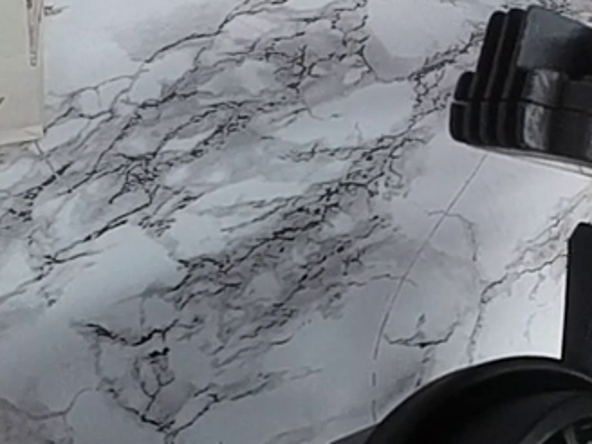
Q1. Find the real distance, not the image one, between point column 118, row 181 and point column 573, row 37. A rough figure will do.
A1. Roughly 17 cm.

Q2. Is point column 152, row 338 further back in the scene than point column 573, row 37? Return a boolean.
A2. True

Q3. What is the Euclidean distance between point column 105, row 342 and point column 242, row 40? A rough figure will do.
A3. Best guess: 14 cm.

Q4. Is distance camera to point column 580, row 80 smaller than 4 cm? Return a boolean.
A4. False

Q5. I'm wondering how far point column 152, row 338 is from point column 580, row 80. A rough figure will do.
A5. roughly 16 cm

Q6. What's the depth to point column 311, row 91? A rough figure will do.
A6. Depth: 26 cm.

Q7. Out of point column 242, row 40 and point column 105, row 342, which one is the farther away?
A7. I think point column 242, row 40.

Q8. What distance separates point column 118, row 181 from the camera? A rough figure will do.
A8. 22 cm from the camera.

